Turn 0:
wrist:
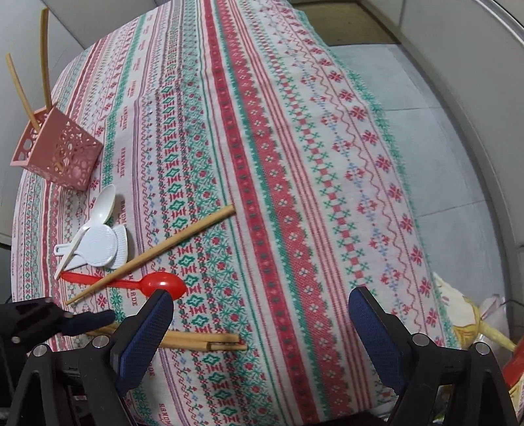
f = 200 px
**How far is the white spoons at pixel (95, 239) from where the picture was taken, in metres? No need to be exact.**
0.20

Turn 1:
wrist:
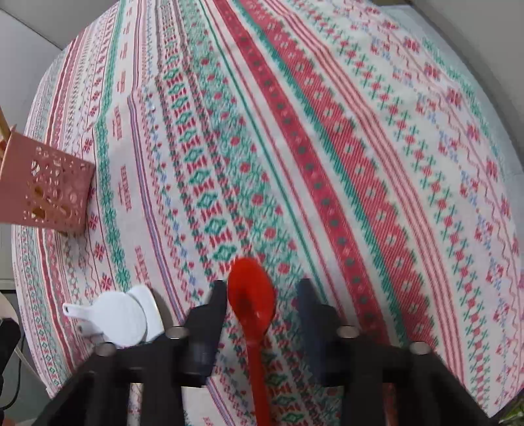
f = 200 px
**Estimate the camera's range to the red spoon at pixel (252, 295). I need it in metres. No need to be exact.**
0.13

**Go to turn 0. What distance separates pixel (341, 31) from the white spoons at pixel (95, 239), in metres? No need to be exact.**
1.01

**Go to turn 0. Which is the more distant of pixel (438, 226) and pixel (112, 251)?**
pixel (438, 226)

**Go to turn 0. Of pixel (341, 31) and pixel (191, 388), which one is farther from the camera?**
pixel (341, 31)

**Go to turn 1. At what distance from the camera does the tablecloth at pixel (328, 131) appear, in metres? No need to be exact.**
0.13

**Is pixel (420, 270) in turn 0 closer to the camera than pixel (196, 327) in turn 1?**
No.

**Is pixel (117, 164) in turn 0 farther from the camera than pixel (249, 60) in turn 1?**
Yes.

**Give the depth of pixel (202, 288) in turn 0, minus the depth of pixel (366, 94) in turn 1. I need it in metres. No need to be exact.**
0.06

